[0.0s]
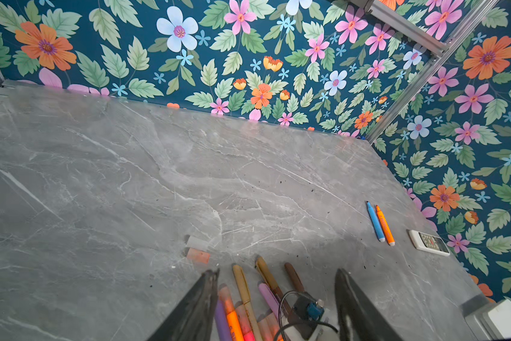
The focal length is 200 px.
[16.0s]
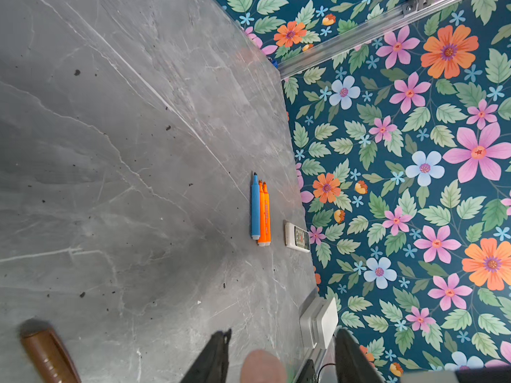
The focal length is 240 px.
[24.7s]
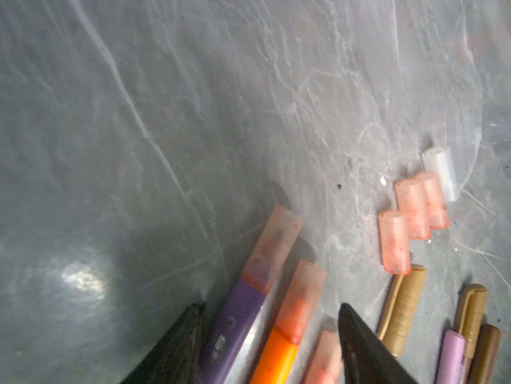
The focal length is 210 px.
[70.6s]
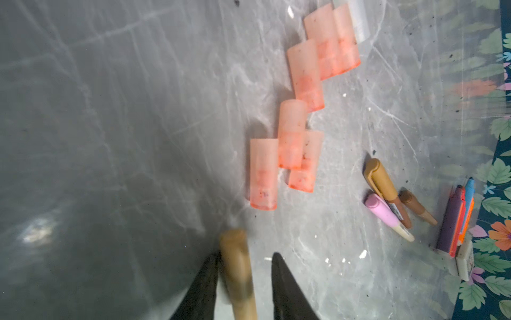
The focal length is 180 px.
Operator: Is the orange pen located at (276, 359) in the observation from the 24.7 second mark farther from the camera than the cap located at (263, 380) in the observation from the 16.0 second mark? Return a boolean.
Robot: false
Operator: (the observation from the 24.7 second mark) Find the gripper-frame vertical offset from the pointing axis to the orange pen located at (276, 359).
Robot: 2.8cm down
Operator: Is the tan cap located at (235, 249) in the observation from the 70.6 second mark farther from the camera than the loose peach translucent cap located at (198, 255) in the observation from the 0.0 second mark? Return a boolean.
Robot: false
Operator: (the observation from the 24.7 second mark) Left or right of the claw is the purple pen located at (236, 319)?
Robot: left
